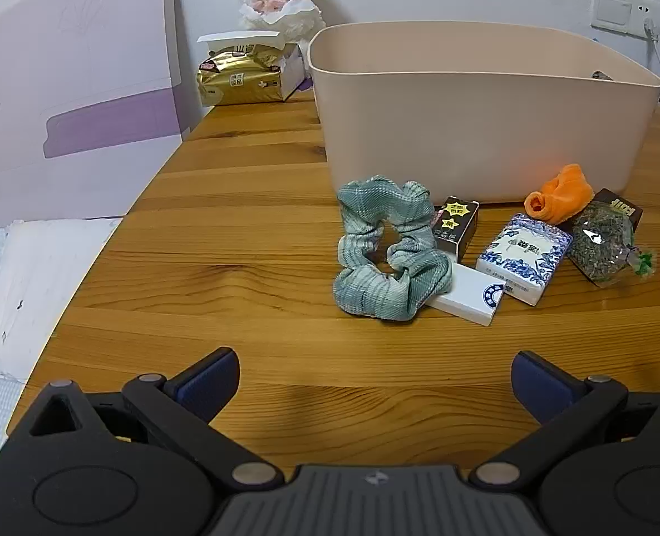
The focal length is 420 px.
Operator: Point to a white box, then give the depth in centimeters.
Robot: x=468, y=293, 24.5 cm
Operator: depth of the point at x=147, y=199
Robot: approx. 38.9 cm
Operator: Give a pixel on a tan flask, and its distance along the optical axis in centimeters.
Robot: not in frame
Operator: Estimate depth: the point at x=403, y=300.
Robot: approx. 23.3 cm
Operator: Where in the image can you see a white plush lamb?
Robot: not visible
